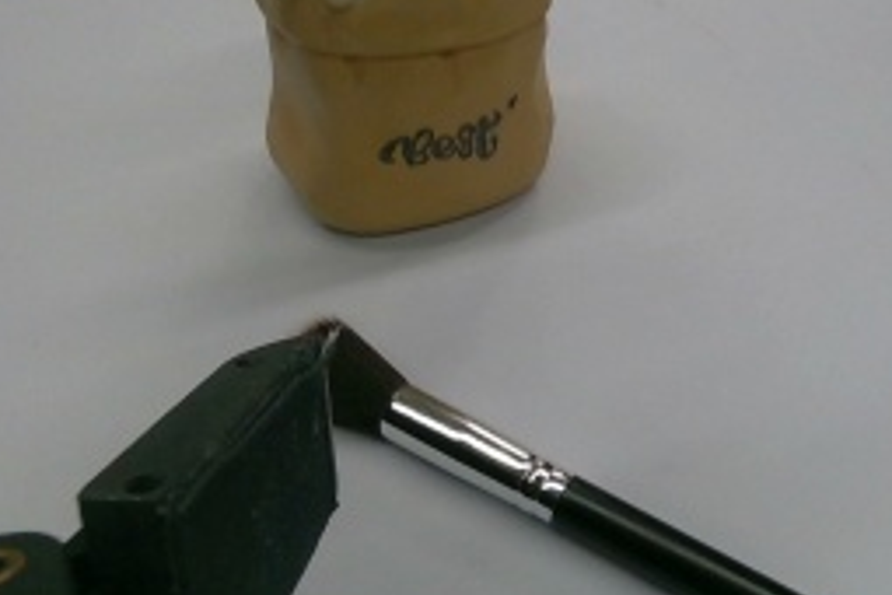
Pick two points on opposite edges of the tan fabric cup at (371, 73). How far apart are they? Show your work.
Real size ≈ 7.0 cm
Edge pixels: (274, 73), (543, 73)
Size in the image = 543 - 274 = 269 px
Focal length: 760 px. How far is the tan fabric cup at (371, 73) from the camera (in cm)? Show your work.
Distance = focal length × real size / size in the image = 760 × 7.0 / 269 = 19.8 cm
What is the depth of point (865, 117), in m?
0.272
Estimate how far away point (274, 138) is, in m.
0.216
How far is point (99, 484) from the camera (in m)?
0.064
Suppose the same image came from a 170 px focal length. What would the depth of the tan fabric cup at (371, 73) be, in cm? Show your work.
Distance = focal length × real size / size in the image = 170 × 7.0 / 269 = 4.4 cm
